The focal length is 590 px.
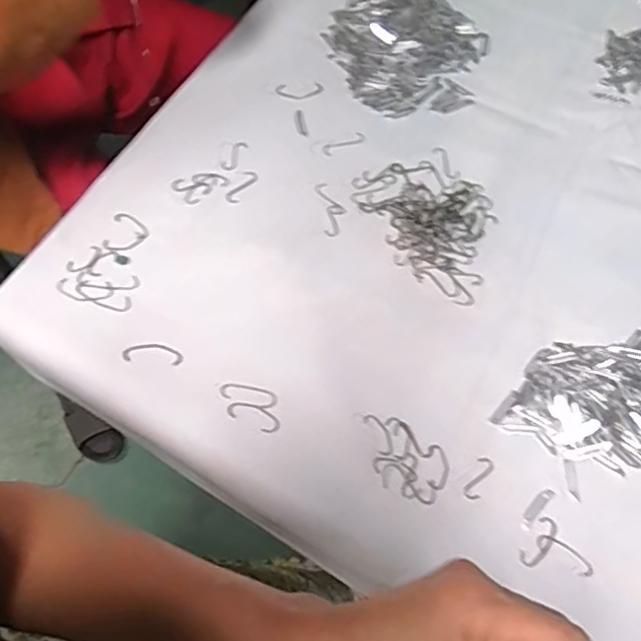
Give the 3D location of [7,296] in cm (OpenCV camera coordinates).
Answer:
(-26.8, -2.1, 50.7)

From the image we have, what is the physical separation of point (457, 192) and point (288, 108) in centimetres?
19.0

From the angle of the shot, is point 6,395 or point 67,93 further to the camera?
point 6,395

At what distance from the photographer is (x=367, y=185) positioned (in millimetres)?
547

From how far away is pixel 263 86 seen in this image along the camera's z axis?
1.982ft

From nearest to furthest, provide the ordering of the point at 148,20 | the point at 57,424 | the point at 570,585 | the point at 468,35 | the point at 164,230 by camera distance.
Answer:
the point at 570,585, the point at 164,230, the point at 468,35, the point at 148,20, the point at 57,424

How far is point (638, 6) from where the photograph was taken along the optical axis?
63.2 centimetres

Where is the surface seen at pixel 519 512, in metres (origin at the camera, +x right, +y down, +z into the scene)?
(0.141, 0.136, 0.420)

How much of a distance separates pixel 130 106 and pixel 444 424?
2.047ft

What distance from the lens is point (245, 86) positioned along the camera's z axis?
0.605 m

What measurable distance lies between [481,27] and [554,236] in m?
0.268

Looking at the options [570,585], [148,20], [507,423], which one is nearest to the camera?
[570,585]

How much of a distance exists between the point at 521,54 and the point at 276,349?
0.407m

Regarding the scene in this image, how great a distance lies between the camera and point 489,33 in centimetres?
62.8

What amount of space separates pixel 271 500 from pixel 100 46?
63.2 cm

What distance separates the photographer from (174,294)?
0.499 meters

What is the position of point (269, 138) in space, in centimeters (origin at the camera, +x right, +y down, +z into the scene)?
(-4.9, -17.6, 57.2)

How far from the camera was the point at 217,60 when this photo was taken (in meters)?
0.630

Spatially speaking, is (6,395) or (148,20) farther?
(6,395)

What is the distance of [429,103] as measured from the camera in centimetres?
58.8

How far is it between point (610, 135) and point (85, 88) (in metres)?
0.566

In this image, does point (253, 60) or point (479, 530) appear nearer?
point (479, 530)

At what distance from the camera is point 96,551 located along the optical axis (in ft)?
0.949
